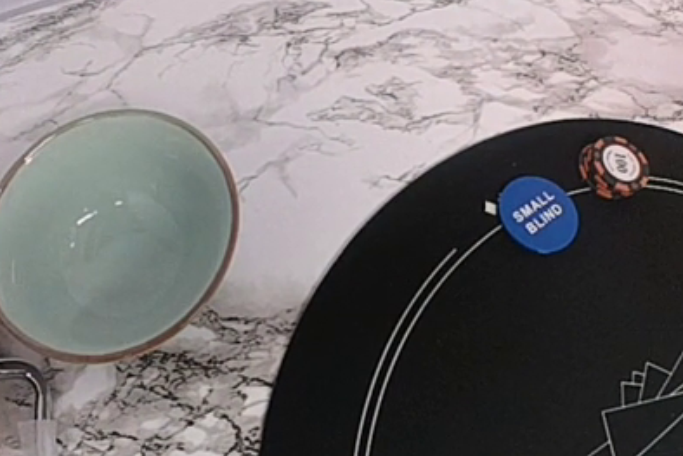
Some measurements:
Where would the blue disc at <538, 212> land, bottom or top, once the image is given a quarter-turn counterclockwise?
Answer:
top
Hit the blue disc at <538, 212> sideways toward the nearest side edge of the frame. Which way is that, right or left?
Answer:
right
